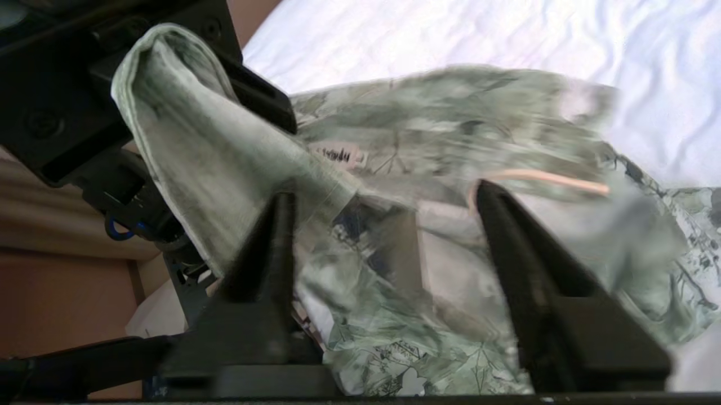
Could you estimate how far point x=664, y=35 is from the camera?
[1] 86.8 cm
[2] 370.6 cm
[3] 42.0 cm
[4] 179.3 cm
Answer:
3
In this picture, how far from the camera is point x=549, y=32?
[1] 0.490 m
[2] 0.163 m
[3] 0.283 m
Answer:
1
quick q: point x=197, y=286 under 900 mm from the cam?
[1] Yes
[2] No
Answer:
1
